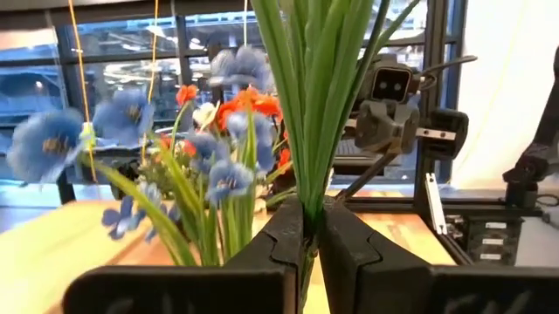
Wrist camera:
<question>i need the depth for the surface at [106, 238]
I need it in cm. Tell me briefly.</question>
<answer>Maybe 36.4 cm.</answer>
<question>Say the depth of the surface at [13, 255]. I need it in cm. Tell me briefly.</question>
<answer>Close to 32.7 cm.</answer>
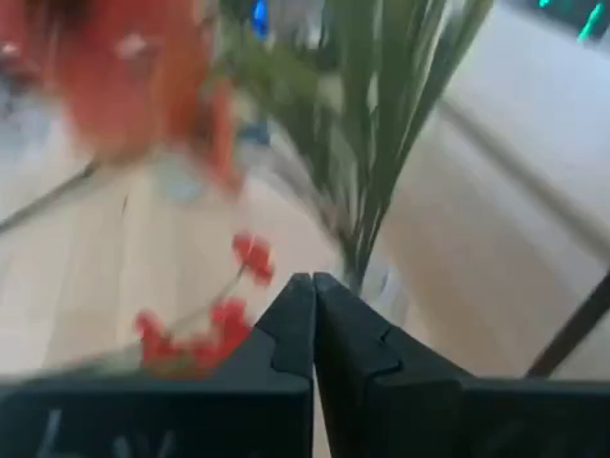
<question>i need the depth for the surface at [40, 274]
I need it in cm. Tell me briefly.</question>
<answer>Maybe 32.7 cm.</answer>
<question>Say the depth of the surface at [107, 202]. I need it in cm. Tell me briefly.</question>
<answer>Close to 39.8 cm.</answer>
